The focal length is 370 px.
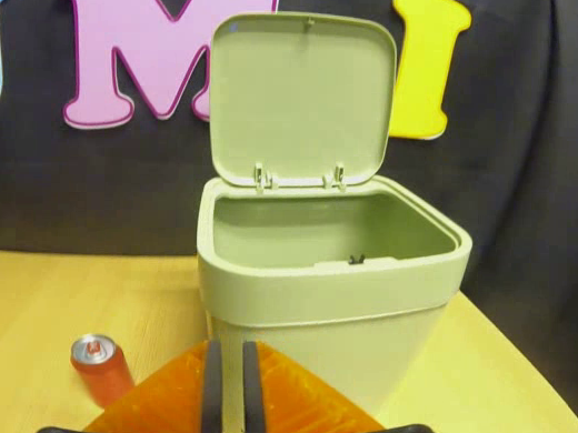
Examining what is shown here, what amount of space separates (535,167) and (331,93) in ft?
2.001

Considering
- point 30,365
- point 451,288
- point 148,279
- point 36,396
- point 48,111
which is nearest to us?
point 451,288

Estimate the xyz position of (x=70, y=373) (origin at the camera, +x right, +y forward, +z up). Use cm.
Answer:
(-28.6, 38.0, -25.5)

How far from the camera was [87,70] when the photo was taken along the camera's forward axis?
0.411m

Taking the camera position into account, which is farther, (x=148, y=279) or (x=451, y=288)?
(x=148, y=279)

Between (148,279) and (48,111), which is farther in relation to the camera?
(148,279)

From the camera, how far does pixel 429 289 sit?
0.226m

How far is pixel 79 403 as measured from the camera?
0.337 meters

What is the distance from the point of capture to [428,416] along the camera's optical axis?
361 mm

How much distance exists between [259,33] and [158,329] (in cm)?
47.7

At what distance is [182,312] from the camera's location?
1.794ft

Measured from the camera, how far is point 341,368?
0.255 meters

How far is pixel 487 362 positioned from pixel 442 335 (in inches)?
3.76

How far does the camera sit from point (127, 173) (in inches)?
20.94

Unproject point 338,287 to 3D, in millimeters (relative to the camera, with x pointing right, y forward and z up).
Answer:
(30, 208, -47)

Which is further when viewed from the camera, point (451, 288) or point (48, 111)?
point (48, 111)

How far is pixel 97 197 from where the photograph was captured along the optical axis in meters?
0.548

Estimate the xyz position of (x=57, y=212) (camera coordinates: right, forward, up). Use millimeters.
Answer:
(-416, 551, 2)

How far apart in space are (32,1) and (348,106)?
47.1cm

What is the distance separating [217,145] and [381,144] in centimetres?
18.0

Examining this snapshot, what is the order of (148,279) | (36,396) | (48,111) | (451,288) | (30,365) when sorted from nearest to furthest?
1. (451,288)
2. (36,396)
3. (30,365)
4. (48,111)
5. (148,279)

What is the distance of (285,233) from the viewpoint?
400 mm

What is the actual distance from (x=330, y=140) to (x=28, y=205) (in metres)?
0.545
